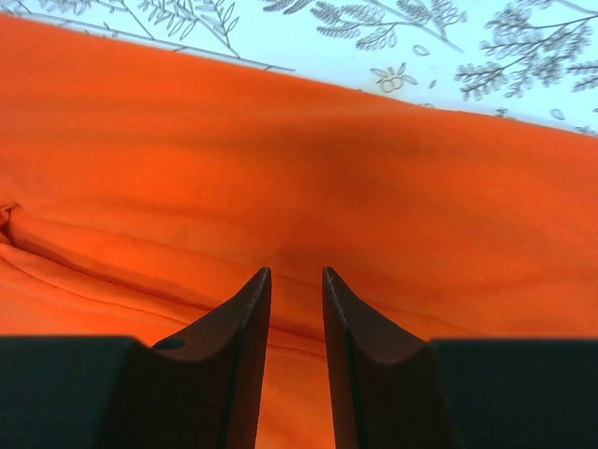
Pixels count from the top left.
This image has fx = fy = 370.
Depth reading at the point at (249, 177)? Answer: Roughly 17 centimeters
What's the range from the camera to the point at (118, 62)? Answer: Roughly 17 centimeters
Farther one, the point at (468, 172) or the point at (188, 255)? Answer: The point at (188, 255)
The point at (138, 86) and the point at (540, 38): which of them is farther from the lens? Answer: The point at (138, 86)
